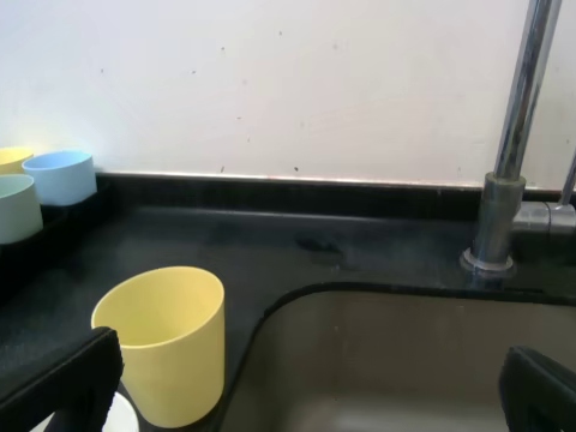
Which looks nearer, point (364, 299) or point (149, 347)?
point (149, 347)

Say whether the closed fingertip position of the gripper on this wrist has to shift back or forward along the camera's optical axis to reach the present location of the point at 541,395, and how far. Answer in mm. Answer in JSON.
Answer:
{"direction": "back", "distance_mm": 19}

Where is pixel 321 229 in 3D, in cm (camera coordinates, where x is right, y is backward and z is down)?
(4.1, -48.3, 1.7)

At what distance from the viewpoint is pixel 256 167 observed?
1.699 feet

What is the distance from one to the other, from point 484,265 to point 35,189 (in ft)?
1.584

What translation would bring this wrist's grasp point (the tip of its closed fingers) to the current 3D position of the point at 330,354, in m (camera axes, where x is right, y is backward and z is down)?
(0.039, -0.312, 0.110)

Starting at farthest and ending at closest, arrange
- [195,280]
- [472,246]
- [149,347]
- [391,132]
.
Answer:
1. [391,132]
2. [472,246]
3. [195,280]
4. [149,347]

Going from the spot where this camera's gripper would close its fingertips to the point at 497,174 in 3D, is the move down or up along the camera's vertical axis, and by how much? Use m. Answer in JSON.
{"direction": "up", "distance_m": 0.075}

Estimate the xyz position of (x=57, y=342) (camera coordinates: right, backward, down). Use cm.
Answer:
(-19.3, -33.8, 10.6)

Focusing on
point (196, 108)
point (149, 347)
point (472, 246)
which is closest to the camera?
point (149, 347)

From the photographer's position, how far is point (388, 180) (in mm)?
491

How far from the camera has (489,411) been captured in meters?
0.410

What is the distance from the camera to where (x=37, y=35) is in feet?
1.624

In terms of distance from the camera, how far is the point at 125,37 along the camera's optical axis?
475 millimetres

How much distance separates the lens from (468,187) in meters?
0.468

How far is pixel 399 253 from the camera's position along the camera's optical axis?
0.428 meters

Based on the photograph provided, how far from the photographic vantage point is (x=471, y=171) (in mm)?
467

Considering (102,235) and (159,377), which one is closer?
(159,377)

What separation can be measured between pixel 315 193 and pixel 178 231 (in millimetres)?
178

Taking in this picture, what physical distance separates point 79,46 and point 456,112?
0.457 metres

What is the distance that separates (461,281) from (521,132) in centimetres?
15.0

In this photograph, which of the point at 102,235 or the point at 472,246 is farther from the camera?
the point at 102,235

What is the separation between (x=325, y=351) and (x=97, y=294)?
0.771ft

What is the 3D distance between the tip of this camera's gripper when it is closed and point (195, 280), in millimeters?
192

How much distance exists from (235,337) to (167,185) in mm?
280

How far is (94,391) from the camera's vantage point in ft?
0.286

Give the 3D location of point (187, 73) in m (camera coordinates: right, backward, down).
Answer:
(-0.120, -0.480, -0.171)
